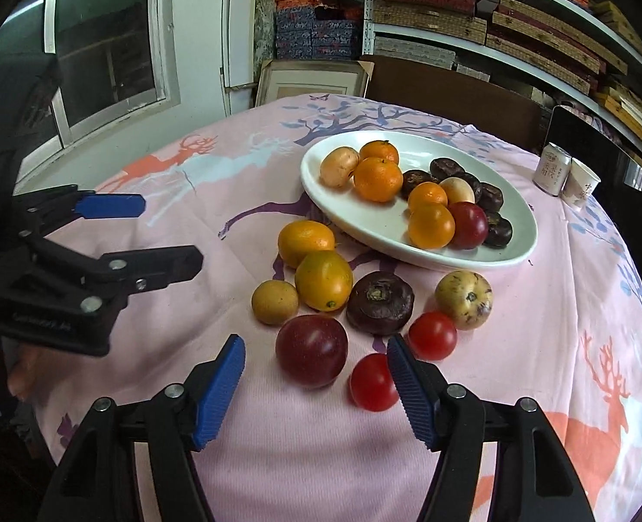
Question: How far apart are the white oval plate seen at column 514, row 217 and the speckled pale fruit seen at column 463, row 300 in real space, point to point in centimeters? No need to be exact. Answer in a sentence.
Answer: The real-world distance between the white oval plate seen at column 514, row 217 and the speckled pale fruit seen at column 463, row 300 is approximately 17cm.

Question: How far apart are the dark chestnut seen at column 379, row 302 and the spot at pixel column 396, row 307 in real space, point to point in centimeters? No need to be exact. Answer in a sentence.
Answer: The real-world distance between the dark chestnut seen at column 379, row 302 and the spot at pixel column 396, row 307 is approximately 1cm.

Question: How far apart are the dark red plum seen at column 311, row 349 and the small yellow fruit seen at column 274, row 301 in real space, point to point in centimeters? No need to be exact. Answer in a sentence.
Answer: The real-world distance between the dark red plum seen at column 311, row 349 and the small yellow fruit seen at column 274, row 301 is approximately 4cm.

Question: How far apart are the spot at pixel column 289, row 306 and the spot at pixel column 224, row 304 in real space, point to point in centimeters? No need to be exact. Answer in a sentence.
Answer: The real-world distance between the spot at pixel column 289, row 306 and the spot at pixel column 224, row 304 is approximately 5cm.

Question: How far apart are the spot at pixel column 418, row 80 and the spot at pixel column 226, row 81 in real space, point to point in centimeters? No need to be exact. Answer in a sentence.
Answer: The real-world distance between the spot at pixel column 418, row 80 and the spot at pixel column 226, row 81 is approximately 100cm.

